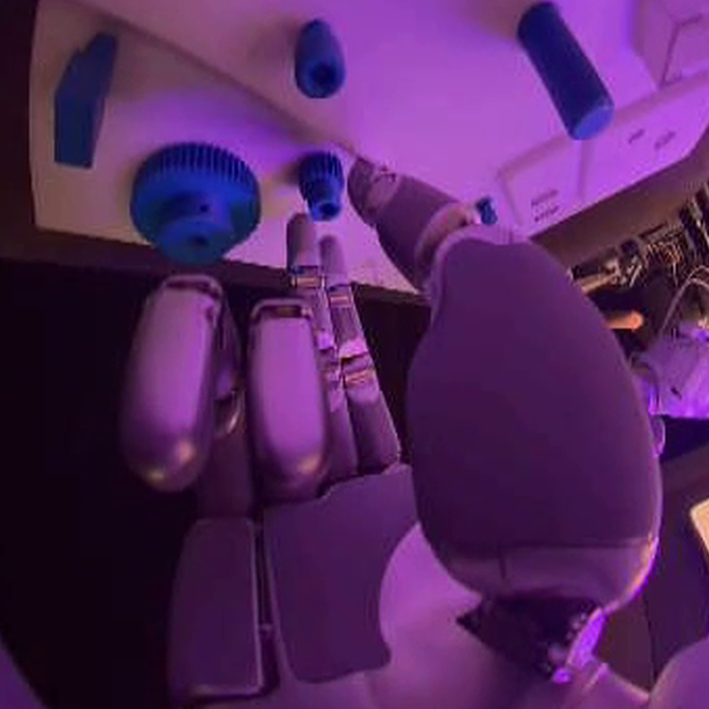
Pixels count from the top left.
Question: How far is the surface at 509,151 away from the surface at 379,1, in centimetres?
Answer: 12.1 cm

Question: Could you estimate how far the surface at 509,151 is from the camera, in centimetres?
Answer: 13.0 cm

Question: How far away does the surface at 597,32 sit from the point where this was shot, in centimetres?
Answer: 4.9 cm

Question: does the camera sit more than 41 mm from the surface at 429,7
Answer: yep

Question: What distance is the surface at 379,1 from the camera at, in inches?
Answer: 2.0 in

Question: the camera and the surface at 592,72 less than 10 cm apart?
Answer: yep

